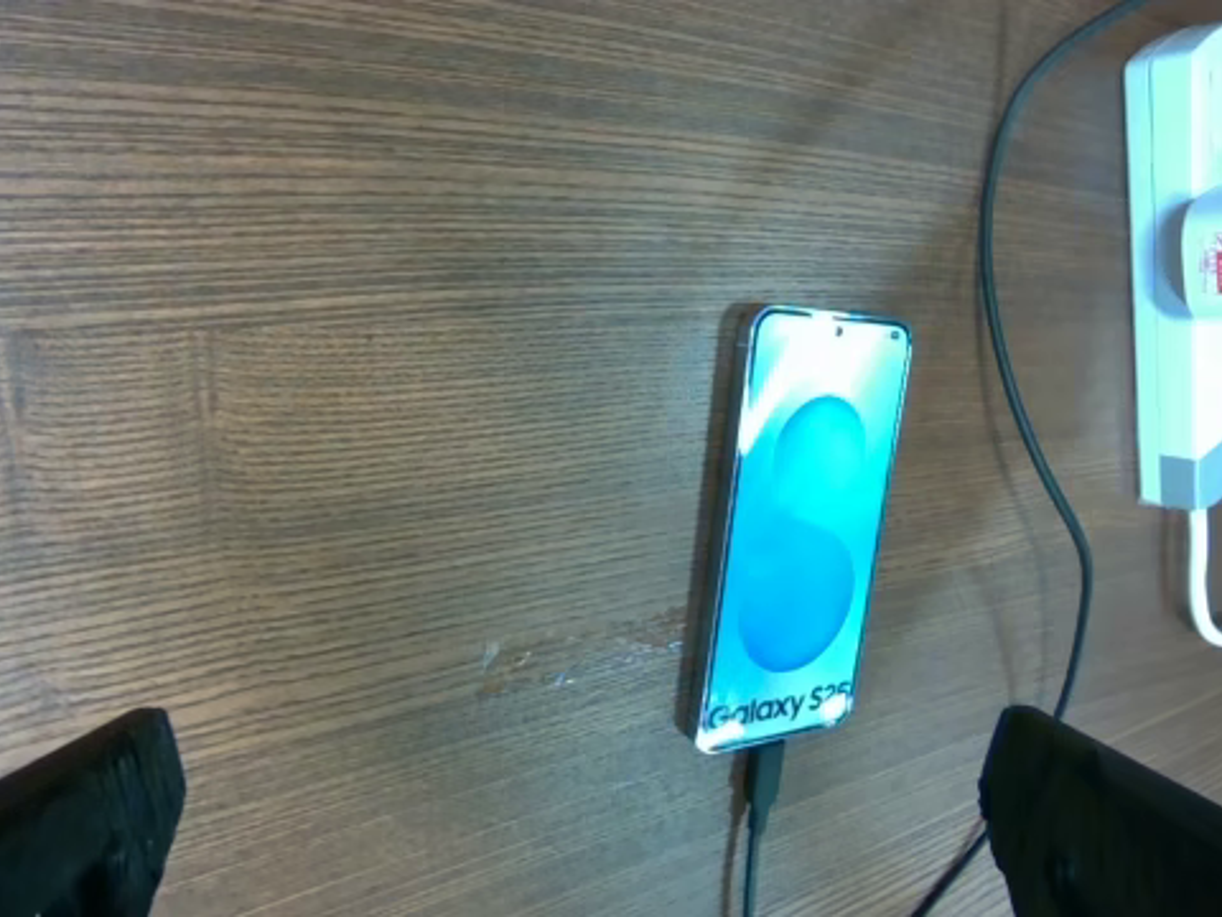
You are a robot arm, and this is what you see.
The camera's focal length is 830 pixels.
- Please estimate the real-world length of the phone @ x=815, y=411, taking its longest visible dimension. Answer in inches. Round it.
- about 6 in
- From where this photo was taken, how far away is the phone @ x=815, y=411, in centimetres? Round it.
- about 26 cm
